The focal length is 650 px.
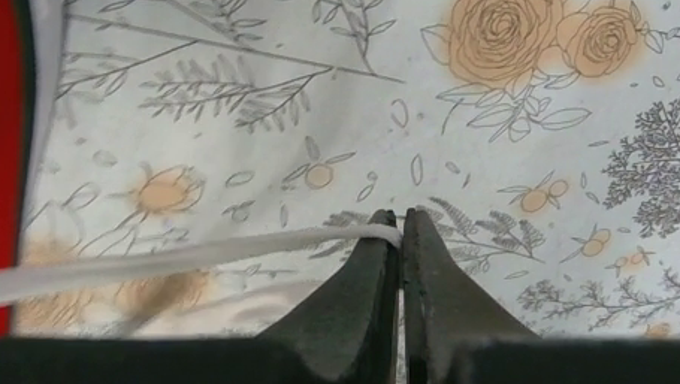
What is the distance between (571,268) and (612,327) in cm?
5.9

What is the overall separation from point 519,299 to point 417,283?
7.77 inches

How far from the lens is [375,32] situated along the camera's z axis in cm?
19.1

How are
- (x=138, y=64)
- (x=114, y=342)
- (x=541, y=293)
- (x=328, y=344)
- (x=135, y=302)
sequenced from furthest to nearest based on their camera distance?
(x=541, y=293) > (x=135, y=302) > (x=138, y=64) > (x=328, y=344) > (x=114, y=342)

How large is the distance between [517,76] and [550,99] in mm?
18

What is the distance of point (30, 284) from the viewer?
0.600 ft

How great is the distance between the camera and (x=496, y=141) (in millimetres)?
227

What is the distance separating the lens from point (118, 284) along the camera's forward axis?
22.0 cm

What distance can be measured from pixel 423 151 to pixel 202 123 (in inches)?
2.92

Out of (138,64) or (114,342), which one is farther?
(138,64)

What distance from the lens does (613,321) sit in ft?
1.021

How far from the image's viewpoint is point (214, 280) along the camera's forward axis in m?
0.230

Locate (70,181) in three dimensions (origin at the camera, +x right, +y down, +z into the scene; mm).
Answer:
(-77, -3, 194)

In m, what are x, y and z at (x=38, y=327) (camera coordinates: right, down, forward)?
(-0.097, 0.043, 0.222)

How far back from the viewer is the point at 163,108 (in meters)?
0.188

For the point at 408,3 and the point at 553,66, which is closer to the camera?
the point at 408,3

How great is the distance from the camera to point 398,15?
0.621 feet
